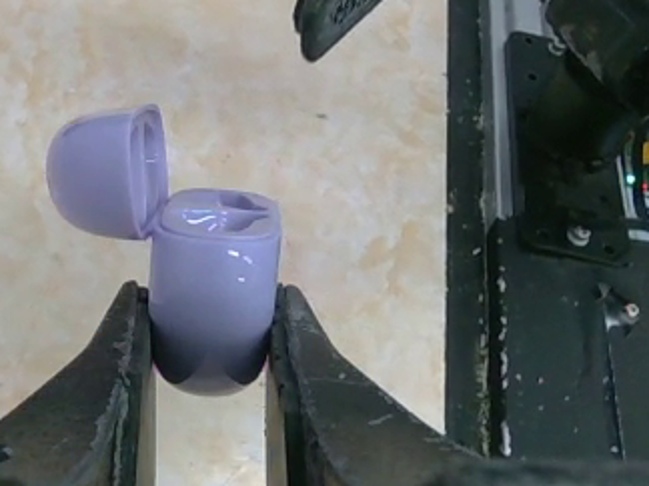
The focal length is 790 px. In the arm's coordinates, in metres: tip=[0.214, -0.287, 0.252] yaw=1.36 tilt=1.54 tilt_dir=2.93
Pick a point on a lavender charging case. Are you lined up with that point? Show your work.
Lavender charging case: pixel (213, 239)
Spot straight below the gripper: (217, 305)
Offset right in the picture ≈ -0.003 m
Offset up in the picture ≈ -0.010 m (measured in the arm's xy plane; from this camera angle, the point appears above the landing spot)
Picture right, in the arm's axes = (cos(yaw), sin(yaw)) = (cos(1.36), sin(1.36)) = (0.209, 0.978)
Picture up, in the arm's axes = (-sin(yaw), cos(yaw)) = (-0.978, 0.209)
Move = offset right × picture right + offset up × picture up = -0.003 × (0.209, 0.978) + (-0.010) × (-0.978, 0.209) = (0.009, -0.005) m
Goal = tip + move = (0.214, -0.287) + (0.009, -0.005) = (0.223, -0.292) m
Distance to move = √(0.009² + (-0.005)²) = 0.010 m
Lined up (within 0.02 m)? 0.010 < 0.02, so yes
